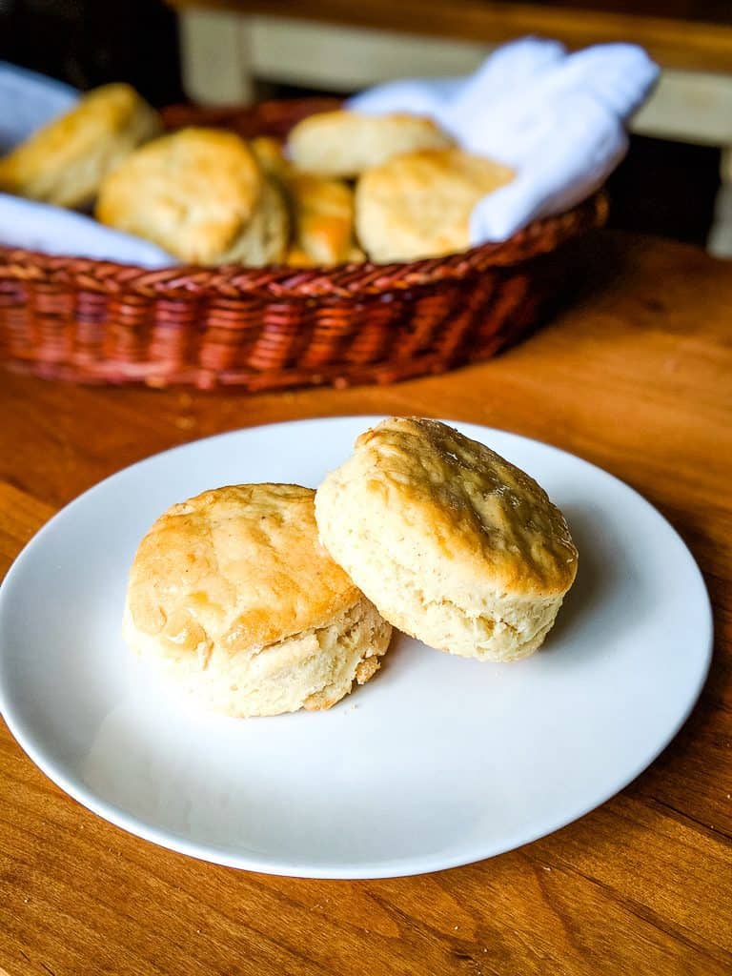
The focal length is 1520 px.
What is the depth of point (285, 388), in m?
0.589
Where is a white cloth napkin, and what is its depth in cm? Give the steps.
Position in the image: (533, 122)
Edge pixels: (352, 108), (644, 98)
Apparent span = sqrt((644 - 352)^2 + (108 - 98)^2) = 292 px
True span: about 12.3 cm
Depth = focal length * true span / apparent span = 1520 * 12.3 / 292 = 64.0 cm
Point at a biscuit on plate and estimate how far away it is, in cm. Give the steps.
Position in the image: (249, 605)
Edge pixels: (144, 538), (366, 680)
Apparent span = sqrt((366 - 144)^2 + (680 - 538)^2) = 264 px
True span: about 7.0 cm
Depth = focal length * true span / apparent span = 1520 * 7.0 / 264 = 40.3 cm
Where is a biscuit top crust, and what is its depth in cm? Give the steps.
Position in the image: (463, 507)
Edge pixels: (358, 439), (573, 578)
Apparent span = sqrt((573 - 358)^2 + (578 - 439)^2) = 256 px
True span: about 6.8 cm
Depth = focal length * true span / apparent span = 1520 * 6.8 / 256 = 40.4 cm
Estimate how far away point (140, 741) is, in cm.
39.6
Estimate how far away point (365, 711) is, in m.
0.410
